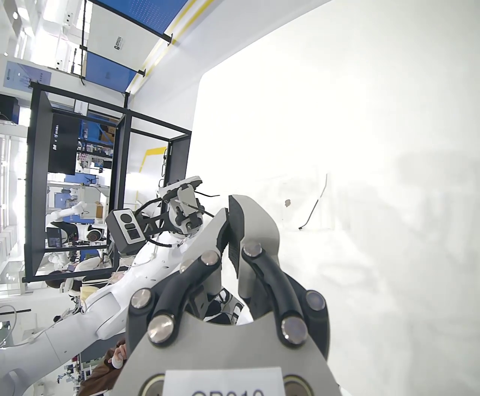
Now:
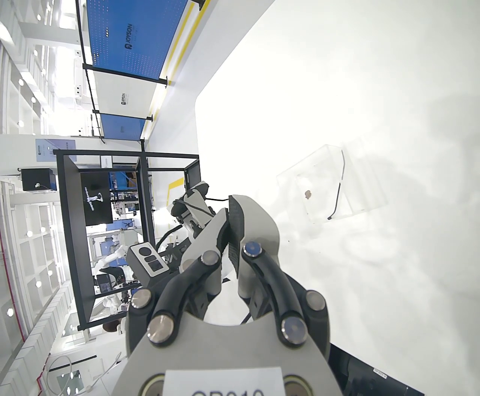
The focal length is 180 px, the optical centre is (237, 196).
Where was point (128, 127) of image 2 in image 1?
[114, 74]
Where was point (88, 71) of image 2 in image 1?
[87, 2]
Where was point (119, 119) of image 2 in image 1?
[107, 63]
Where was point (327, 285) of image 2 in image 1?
hidden
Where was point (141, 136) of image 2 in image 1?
[127, 89]
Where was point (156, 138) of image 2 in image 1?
[143, 95]
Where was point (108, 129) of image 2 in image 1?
[92, 70]
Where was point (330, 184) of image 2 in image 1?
[309, 198]
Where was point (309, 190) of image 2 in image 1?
[290, 199]
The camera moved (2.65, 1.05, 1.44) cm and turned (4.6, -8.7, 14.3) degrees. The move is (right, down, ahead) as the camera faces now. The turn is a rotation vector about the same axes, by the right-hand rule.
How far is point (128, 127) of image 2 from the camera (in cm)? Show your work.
Same point in image 1: (114, 74)
Lens distortion: too large to triangulate
Depth by eye ≈ 337.9 cm
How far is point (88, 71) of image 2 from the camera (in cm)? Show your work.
Same point in image 1: (87, 2)
Lens distortion: too large to triangulate
Depth by eye ≈ 219.8 cm
